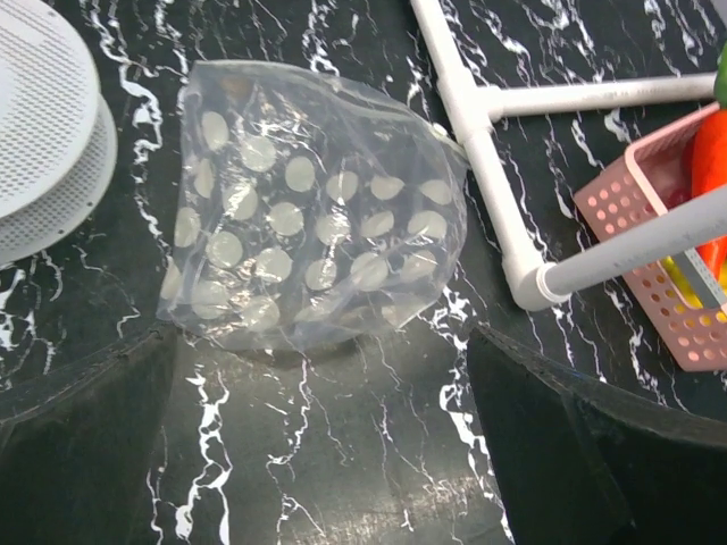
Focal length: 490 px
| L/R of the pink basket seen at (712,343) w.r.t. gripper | right |
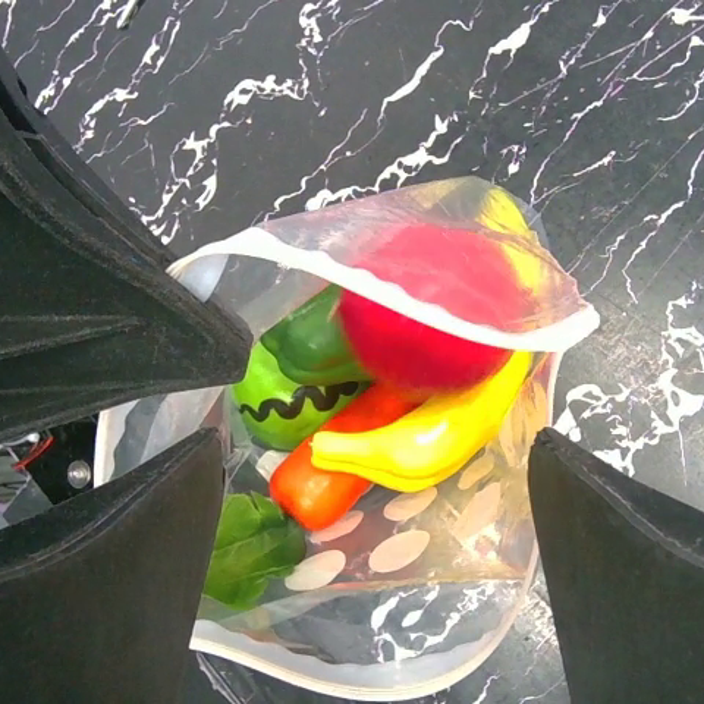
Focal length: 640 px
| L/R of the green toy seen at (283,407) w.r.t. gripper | left |
